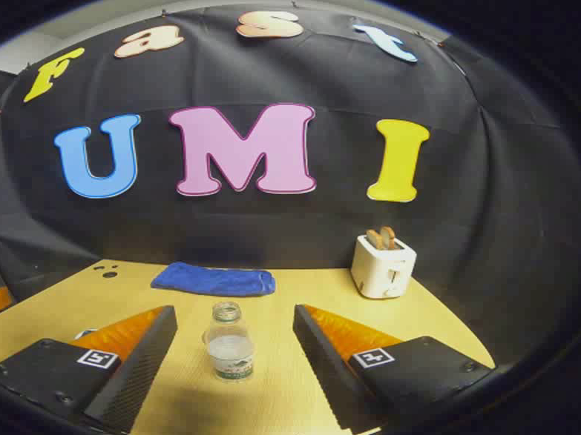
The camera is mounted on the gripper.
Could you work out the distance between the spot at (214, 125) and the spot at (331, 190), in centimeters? 36.4 centimeters
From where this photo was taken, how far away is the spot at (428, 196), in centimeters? 68.3 centimeters
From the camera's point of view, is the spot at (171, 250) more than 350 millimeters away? yes
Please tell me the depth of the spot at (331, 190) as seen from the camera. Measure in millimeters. 667 millimeters
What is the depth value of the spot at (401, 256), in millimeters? 554 millimeters
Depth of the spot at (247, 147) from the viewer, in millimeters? 606 millimeters
